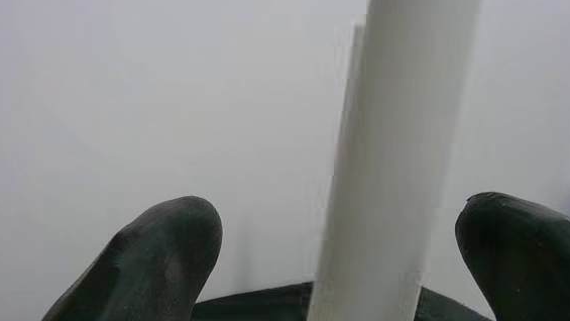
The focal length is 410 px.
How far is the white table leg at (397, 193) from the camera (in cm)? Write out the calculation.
Actual span ≈ 2.1 cm
Endpoints: (333, 180), (438, 202)
Apparent span = √((438 − 333)² + (202 − 180)²) = 107 px
Distance = focal length × actual span / apparent span = 410 × 2.1 / 107 = 8.0 cm
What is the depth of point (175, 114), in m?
0.53
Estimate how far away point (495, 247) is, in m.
0.09
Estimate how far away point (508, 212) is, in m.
0.08
